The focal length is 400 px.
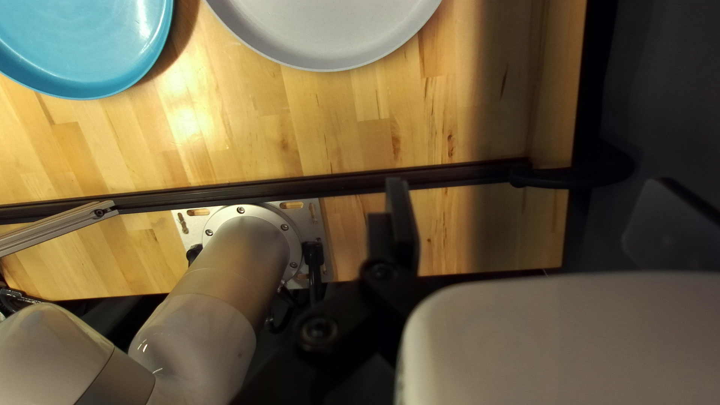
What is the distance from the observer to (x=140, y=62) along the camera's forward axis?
40.8 cm

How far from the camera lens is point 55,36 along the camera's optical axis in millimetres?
410

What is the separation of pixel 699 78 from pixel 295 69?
1.197 feet

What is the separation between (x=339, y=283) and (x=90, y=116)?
358 mm

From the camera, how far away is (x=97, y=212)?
46.8cm

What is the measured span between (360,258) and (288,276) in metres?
0.097

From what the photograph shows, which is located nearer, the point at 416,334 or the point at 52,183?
the point at 416,334

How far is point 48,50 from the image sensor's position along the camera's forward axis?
41.7 cm

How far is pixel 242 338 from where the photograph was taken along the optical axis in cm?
33.9

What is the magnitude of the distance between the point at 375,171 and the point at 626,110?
0.942 ft

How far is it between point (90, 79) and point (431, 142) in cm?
37.2

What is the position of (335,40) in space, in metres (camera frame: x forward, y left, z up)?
(0.391, 0.019, 0.157)

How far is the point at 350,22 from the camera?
0.383 meters

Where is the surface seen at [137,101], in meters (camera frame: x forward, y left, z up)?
(0.438, 0.240, 0.109)

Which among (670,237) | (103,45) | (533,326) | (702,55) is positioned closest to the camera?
(533,326)

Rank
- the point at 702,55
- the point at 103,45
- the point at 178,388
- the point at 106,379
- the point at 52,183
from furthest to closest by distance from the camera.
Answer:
the point at 52,183 > the point at 103,45 > the point at 702,55 > the point at 178,388 > the point at 106,379

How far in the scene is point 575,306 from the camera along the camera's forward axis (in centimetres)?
7.2

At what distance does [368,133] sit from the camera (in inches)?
17.11

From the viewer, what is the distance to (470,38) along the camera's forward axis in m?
0.384

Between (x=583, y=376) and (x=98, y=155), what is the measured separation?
1.772 feet

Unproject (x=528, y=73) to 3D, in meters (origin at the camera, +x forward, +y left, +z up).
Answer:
(0.393, -0.171, 0.125)

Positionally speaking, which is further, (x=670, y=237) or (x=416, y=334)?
(x=670, y=237)

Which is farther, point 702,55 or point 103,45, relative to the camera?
point 103,45
